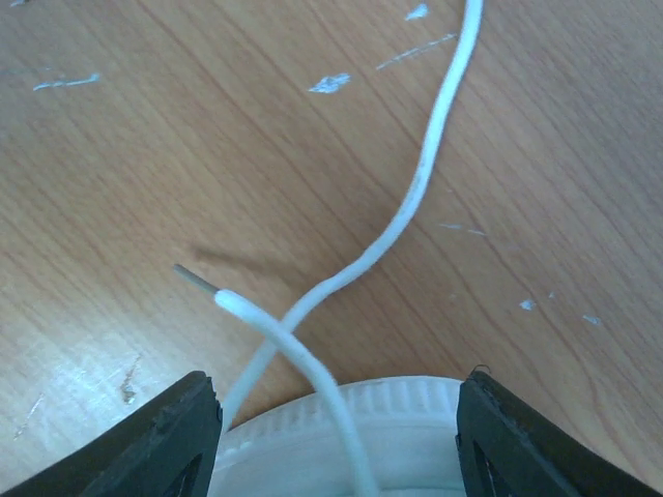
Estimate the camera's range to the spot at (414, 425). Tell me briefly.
Depth: 0.137 m.
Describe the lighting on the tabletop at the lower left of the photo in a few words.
Bright, with a glossy reflection
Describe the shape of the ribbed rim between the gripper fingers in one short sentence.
The rim is curved like an arc.
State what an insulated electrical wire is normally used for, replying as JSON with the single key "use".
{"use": "carrying electrical current or signals"}
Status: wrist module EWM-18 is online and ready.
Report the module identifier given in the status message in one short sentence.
The module identifier is EWM-18.
